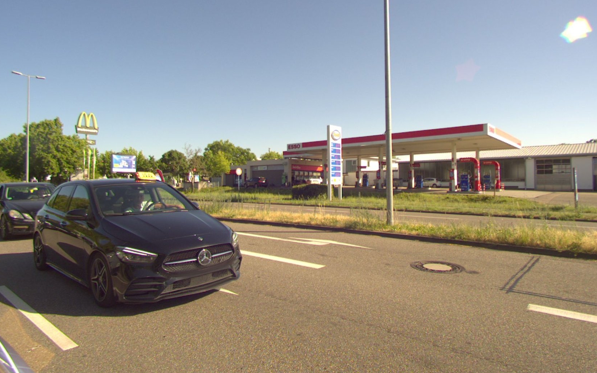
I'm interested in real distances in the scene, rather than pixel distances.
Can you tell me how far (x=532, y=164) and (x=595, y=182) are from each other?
6.83 metres

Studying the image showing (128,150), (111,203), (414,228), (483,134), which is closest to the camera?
(111,203)

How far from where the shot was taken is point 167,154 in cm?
7222

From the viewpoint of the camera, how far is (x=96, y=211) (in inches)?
177

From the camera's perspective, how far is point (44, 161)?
78.2 metres

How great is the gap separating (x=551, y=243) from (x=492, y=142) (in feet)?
111

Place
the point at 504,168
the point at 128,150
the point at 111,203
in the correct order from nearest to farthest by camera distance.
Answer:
the point at 111,203, the point at 504,168, the point at 128,150

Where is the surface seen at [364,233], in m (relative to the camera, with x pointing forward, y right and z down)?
(9.58, 1.74, 1.18)

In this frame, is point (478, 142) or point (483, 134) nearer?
point (483, 134)

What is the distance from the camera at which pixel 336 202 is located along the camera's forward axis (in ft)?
99.2

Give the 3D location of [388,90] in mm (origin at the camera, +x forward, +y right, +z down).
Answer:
(9843, 2462, -2561)

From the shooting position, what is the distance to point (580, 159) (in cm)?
4559

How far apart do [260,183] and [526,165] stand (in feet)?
119

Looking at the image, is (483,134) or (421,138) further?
(421,138)

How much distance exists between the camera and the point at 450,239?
8.25 meters

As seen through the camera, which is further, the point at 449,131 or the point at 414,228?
the point at 449,131

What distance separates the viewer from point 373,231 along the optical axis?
9.42 m

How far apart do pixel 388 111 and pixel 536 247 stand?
183 inches

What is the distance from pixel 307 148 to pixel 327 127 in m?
12.6

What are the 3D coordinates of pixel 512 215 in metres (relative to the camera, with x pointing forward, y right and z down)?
(18.62, 10.86, 1.42)

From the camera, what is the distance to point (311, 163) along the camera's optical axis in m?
58.9

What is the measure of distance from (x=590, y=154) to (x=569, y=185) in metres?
4.28

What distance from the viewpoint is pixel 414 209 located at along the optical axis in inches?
869
